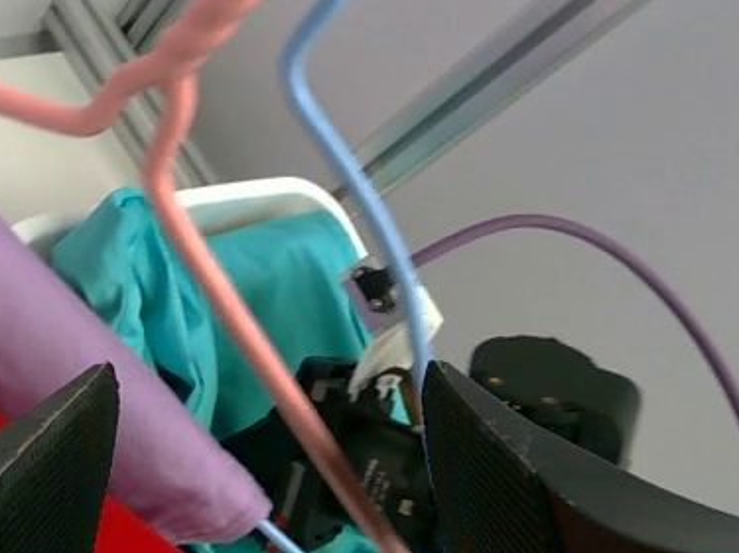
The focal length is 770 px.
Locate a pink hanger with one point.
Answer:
(168,146)

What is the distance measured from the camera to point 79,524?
0.116 meters

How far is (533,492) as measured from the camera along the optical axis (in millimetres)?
91

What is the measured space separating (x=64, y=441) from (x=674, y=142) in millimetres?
546

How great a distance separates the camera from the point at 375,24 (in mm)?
647

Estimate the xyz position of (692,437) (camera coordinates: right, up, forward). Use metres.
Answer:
(0.255, -0.129, 0.642)

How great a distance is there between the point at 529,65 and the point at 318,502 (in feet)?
0.940

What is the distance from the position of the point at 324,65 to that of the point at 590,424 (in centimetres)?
46.1

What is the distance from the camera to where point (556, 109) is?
605 mm

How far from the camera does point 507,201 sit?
65.1cm

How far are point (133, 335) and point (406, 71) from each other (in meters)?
0.376

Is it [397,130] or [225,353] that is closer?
[225,353]

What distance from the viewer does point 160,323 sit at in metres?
0.378

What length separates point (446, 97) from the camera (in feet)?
1.691

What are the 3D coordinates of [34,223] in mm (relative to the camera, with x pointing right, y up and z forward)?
(-165, 26, 364)

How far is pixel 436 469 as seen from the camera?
0.473ft

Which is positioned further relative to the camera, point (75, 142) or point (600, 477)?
point (75, 142)

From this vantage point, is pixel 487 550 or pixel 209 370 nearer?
pixel 487 550

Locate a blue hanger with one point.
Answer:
[298,79]
